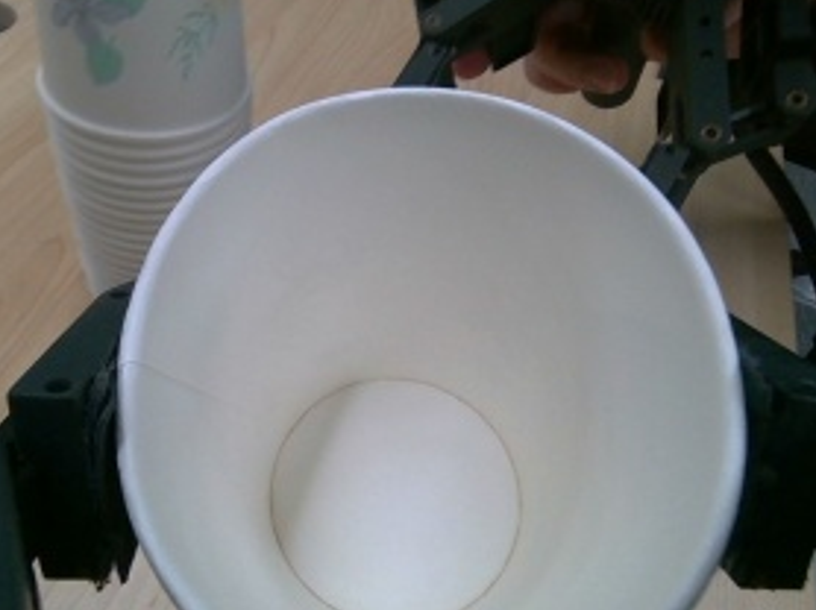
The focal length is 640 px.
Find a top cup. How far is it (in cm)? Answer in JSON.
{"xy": [139, 13], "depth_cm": 17.6}
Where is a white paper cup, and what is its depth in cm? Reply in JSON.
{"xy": [430, 458], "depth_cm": 12.0}
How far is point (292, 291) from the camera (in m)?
0.096
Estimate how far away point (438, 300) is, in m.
0.102
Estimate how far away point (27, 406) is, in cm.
6.7
